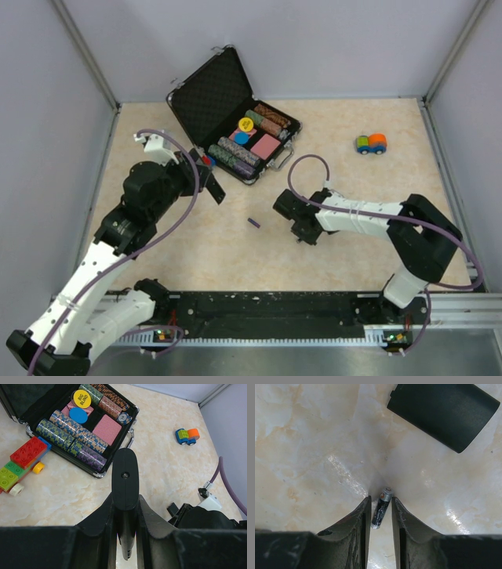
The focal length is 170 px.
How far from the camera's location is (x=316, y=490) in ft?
0.51

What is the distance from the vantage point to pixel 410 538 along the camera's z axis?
0.207 ft

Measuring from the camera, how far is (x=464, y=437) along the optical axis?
11.0 centimetres

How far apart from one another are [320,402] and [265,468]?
0.265 ft

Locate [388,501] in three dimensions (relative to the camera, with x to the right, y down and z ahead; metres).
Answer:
(0.008, 0.022, 0.146)

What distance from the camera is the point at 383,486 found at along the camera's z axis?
145 millimetres

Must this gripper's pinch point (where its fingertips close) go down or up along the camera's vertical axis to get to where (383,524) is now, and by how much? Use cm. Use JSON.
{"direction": "down", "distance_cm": 2.5}

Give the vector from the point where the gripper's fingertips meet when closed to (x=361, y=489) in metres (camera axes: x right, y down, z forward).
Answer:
(-0.018, -0.010, 0.000)

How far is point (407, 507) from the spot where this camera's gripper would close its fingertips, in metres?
0.03

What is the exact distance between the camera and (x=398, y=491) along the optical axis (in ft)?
0.48

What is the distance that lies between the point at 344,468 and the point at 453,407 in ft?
0.31

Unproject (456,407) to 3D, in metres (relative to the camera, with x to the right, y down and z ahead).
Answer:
(0.050, -0.044, 0.105)

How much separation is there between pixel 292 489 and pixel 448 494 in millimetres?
142

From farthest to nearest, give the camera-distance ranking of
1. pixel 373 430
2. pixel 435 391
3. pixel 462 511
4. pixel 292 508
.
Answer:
pixel 292 508
pixel 462 511
pixel 373 430
pixel 435 391

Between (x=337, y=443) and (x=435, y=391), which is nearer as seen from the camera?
(x=435, y=391)

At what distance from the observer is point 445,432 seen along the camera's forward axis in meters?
0.11

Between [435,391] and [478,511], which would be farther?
[478,511]

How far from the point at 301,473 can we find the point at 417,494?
0.10 meters

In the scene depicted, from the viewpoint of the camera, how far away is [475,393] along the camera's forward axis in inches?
3.97

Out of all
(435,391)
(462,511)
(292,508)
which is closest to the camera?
(435,391)

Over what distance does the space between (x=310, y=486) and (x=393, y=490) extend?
0.07 metres

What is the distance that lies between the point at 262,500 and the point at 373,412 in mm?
141

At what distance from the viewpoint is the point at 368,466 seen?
5.47 inches

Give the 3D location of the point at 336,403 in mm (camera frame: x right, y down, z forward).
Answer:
(-30, -53, 121)

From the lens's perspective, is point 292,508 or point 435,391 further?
point 292,508

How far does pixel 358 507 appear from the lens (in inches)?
4.52

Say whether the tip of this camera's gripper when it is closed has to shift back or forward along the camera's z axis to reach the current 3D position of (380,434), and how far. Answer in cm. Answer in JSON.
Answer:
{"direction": "back", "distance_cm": 2.2}
